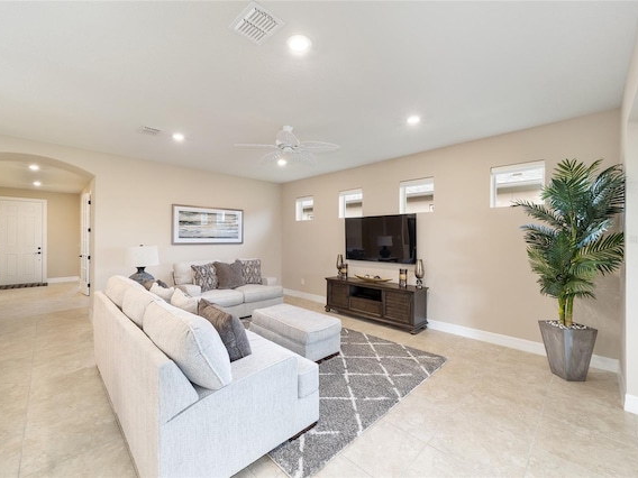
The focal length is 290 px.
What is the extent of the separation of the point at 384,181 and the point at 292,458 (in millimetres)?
4120

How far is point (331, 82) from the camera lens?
245 cm

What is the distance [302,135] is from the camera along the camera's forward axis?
3633 millimetres

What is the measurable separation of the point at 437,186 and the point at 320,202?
240 cm

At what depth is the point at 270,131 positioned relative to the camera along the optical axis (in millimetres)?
3526

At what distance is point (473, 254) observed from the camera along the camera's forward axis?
393 centimetres

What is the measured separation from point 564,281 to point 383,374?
6.42ft

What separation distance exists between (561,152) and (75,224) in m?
11.1

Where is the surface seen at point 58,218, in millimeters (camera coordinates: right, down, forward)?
(-7490, -598, 7979)

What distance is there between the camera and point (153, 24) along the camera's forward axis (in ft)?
5.78

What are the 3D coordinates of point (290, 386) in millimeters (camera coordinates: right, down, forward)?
(-190, 958, 1851)

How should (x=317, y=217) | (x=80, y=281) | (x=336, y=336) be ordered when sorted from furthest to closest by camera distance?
(x=80, y=281) → (x=317, y=217) → (x=336, y=336)

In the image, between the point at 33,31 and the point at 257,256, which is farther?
the point at 257,256

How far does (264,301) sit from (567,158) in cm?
450

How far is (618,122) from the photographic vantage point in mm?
3030

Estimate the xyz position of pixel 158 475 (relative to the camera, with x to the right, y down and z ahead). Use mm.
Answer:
(-739, 1088, 1293)

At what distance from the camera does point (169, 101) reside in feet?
9.01

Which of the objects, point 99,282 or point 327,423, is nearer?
point 327,423

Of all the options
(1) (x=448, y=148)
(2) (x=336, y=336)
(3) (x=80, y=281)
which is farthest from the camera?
(3) (x=80, y=281)

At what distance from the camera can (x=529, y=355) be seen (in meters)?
3.40

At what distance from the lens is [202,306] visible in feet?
6.78

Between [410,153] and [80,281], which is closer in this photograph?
[410,153]

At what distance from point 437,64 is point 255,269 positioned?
14.1 ft
